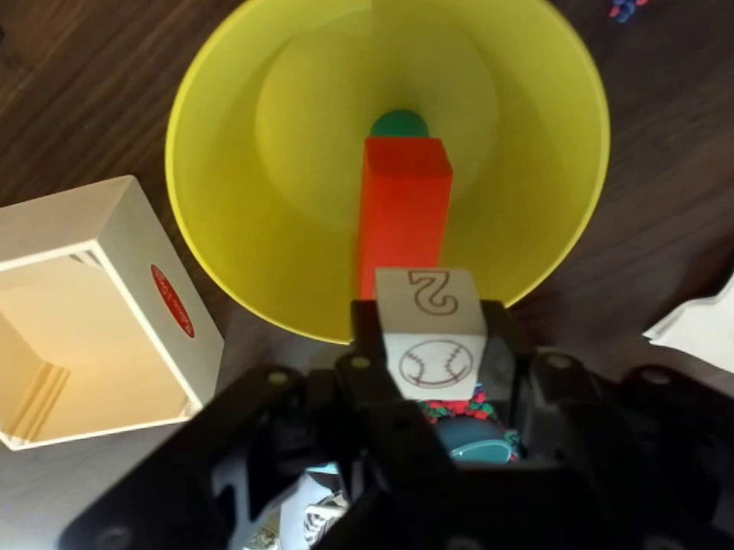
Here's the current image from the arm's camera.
### What's the depth of the point at (303,125) in this frame?
27.3 centimetres

### What's the depth of the point at (54,382) in this frame?
36.3 centimetres

### What's the depth of the point at (574,377) in this frame?
12.4 centimetres

### What's the depth of the point at (591,489) in this frame?
8.6 centimetres

### What's the depth of the point at (8,141) in this frame?
27.4 centimetres

### What's the depth of the point at (118,364) in this frame?
36.7 centimetres

